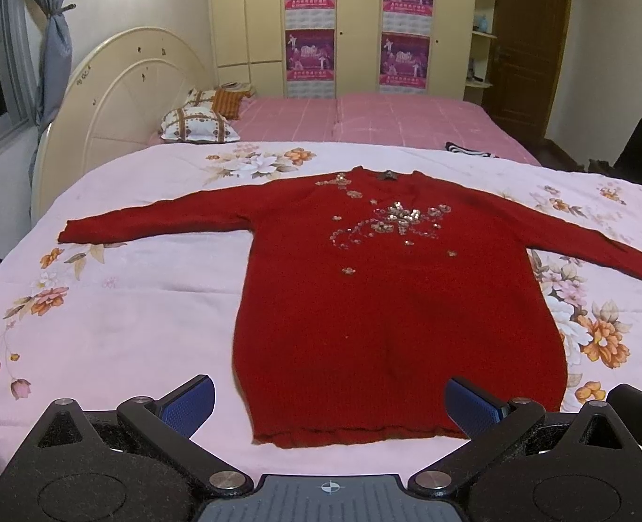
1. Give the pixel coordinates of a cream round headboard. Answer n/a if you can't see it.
114,110
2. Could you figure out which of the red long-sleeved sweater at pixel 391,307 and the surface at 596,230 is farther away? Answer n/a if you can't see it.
The surface at 596,230, it's more distant.
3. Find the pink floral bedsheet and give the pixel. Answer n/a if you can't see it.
110,317
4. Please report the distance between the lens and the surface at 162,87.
Approximately 1.69 meters.
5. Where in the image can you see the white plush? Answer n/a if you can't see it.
n/a
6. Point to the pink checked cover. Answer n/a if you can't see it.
378,114
